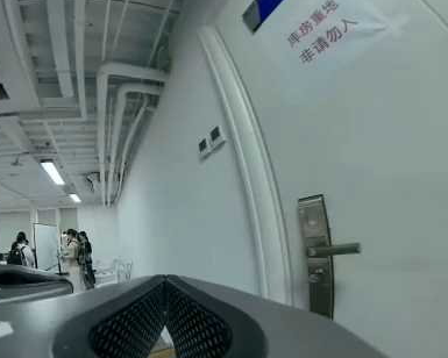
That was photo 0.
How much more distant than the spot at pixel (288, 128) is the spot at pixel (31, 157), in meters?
1.011 m
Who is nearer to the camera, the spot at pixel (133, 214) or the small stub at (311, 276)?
the small stub at (311, 276)
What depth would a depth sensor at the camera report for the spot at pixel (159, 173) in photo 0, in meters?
1.376 m
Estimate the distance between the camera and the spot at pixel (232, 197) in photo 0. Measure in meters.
0.694 m
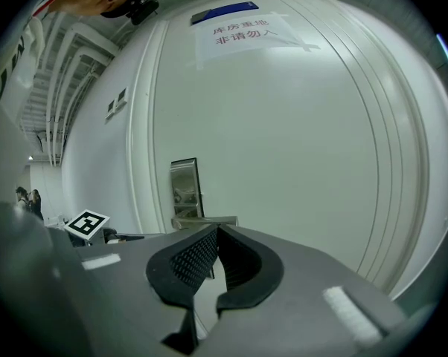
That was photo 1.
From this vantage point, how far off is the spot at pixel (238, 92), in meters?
0.199 m
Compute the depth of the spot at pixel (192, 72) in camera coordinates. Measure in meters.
0.219 m
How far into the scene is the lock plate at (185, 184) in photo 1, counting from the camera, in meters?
0.238 m
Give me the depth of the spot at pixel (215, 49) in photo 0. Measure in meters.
0.708 m
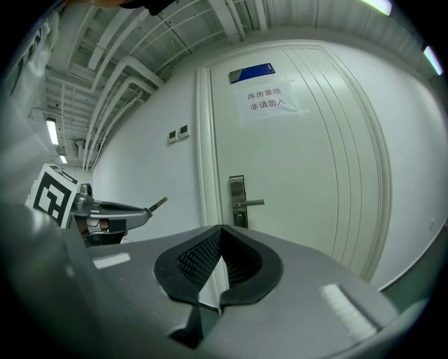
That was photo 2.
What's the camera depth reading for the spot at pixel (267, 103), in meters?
0.448 m
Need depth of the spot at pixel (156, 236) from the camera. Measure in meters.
0.724 m
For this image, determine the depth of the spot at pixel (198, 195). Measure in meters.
0.570 m
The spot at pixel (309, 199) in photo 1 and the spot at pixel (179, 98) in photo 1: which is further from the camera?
the spot at pixel (179, 98) in photo 1
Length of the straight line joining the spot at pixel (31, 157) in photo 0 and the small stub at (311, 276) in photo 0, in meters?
3.116 m
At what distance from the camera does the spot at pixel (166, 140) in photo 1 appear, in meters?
0.251 m
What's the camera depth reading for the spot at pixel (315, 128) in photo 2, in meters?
0.366 m
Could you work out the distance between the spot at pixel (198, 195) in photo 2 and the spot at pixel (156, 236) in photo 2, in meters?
0.593 m
